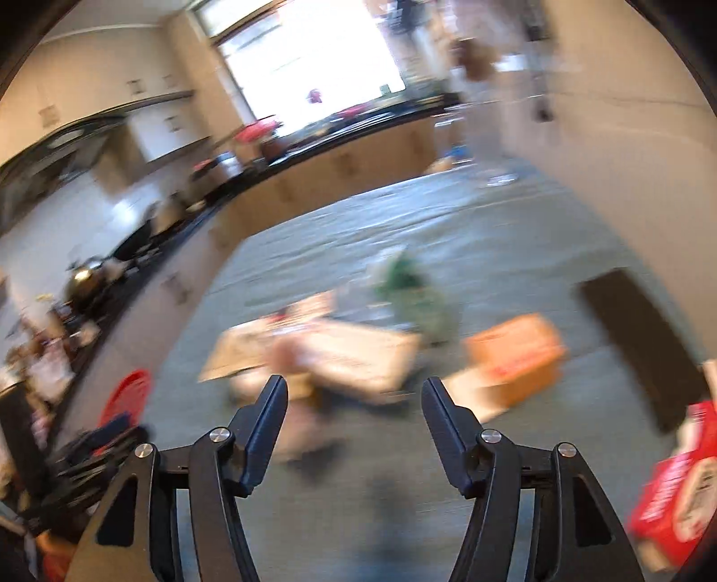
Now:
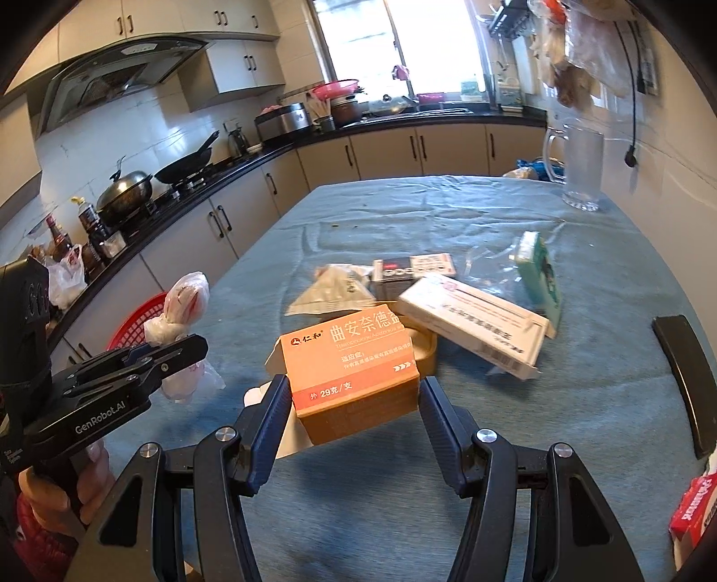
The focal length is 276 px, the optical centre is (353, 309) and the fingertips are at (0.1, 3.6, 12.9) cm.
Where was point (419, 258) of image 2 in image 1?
[319, 296]
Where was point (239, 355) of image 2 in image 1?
[191, 417]
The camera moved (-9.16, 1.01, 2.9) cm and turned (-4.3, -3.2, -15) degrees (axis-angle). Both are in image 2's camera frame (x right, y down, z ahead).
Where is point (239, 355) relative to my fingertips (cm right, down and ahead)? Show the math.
Same point in image 1: (191, 417)
Lens distortion: too large to triangulate
Estimated depth ≈ 26.3 cm
Right of the camera ≈ -11.7 cm
Down from the camera ≈ 4.7 cm
Offset = (right, down, depth) - fingertips = (-11.7, 4.7, 26.3) - (0.1, 3.6, 12.9) = (-11.8, 1.1, 13.4) cm
Would closing now pinch that exact spot? no
